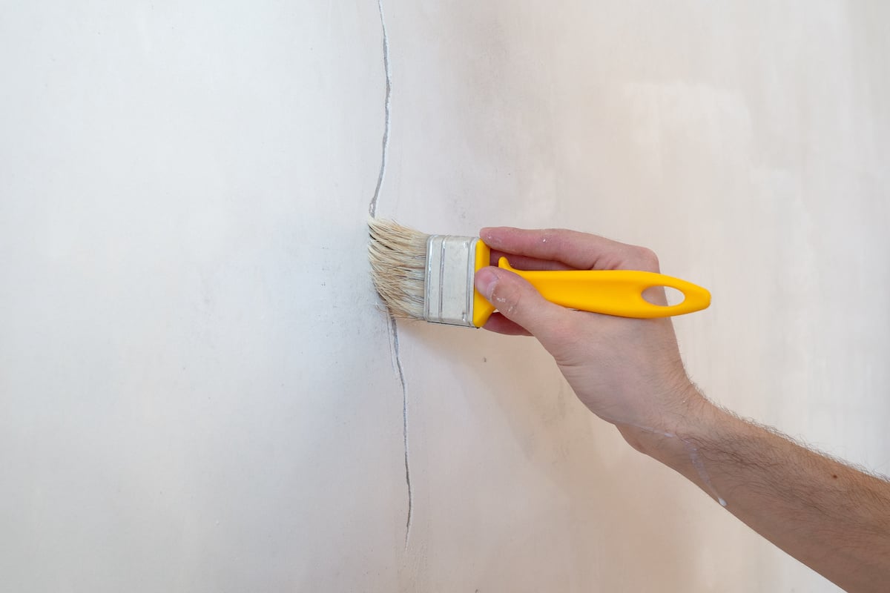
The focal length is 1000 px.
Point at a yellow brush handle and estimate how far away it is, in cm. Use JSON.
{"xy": [601, 292], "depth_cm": 57.4}
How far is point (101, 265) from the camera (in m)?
0.483
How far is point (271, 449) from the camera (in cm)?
55.2
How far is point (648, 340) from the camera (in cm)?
58.8
